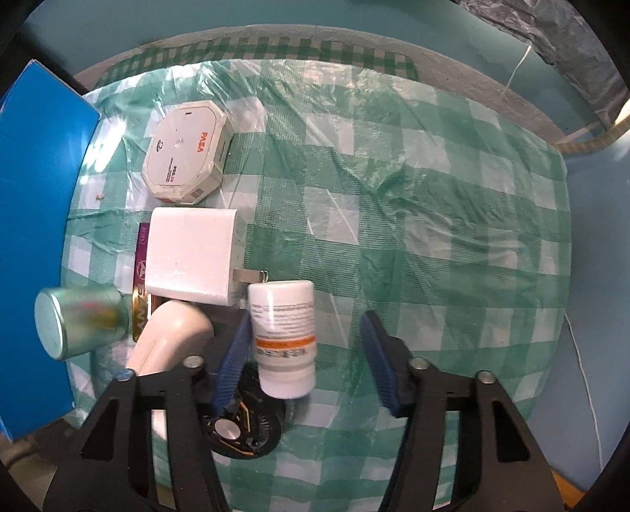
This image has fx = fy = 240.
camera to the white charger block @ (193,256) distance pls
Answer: approx. 11.0 cm
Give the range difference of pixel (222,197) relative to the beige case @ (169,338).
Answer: approx. 3.8 cm
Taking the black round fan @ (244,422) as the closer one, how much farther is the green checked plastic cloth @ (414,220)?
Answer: approx. 3.2 cm
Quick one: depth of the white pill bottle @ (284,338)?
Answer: approx. 10.4 cm
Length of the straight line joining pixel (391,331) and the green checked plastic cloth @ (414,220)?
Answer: approx. 6.8 cm
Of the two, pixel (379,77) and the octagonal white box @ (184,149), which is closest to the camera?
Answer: the octagonal white box @ (184,149)
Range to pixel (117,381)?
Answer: approx. 5.7 cm
